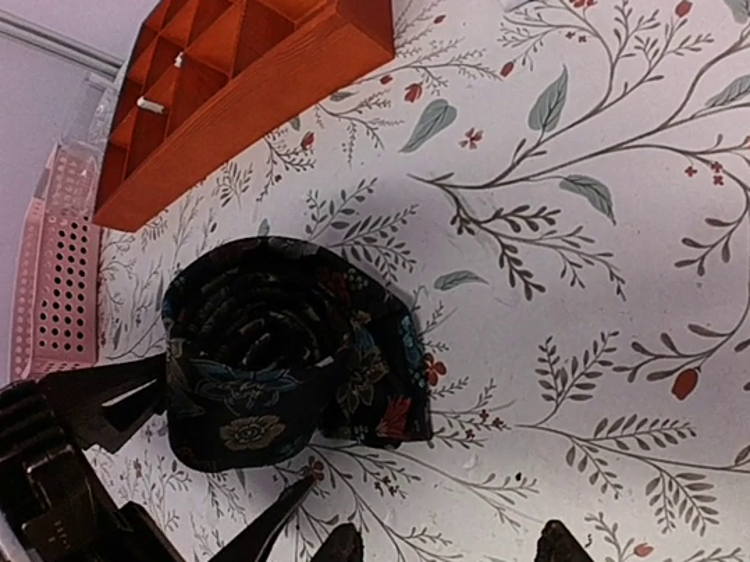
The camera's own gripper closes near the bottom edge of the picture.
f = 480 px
> How far is the fabric at (290, 345) in front of your fingers, counting only the direction they point? I need it in metres. Tell me briefly.
0.111 m forward.
> does the gripper need to shift left to line up with the fabric at (290, 345)
Answer yes or no.
Yes
